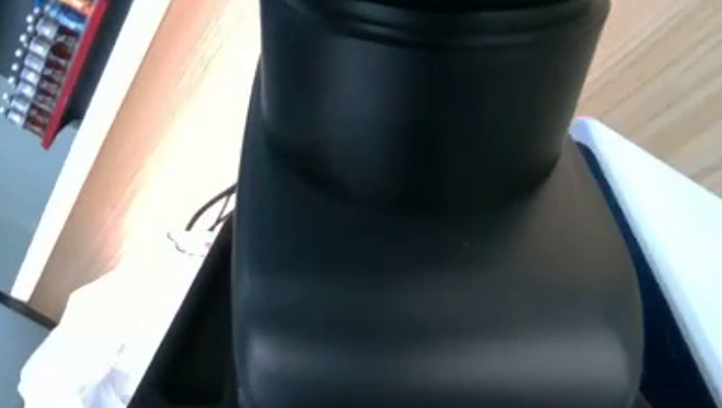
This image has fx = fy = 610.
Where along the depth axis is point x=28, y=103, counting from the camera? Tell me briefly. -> 2129 mm from the camera.
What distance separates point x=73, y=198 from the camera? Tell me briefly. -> About 552 mm from the camera.
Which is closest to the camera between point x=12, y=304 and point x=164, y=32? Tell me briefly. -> Point x=164, y=32, by the look of it.
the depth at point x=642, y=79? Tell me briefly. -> The depth is 263 mm.
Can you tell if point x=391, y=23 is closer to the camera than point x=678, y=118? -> Yes.
